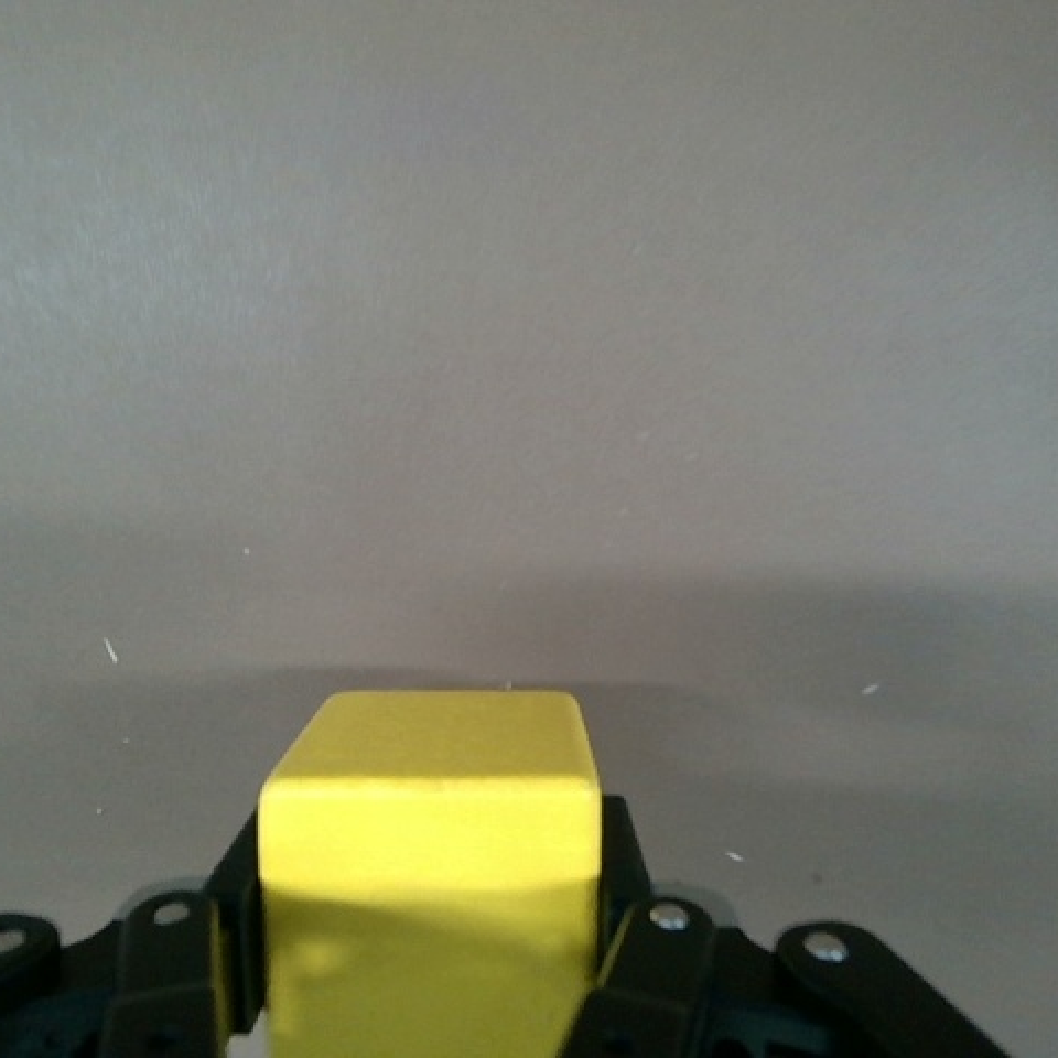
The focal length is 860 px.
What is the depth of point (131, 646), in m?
0.213
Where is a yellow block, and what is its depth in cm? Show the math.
Position in the image: (428, 816)
Edges: (261, 875), (598, 875)
Size in the image = 598 - 261 = 337 px
Physical size: about 5.1 cm
Distance from the camera = focal length * physical size / size in the image = 860 * 5.1 / 337 = 13.0 cm
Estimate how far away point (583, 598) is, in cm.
21.1
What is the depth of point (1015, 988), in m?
0.224
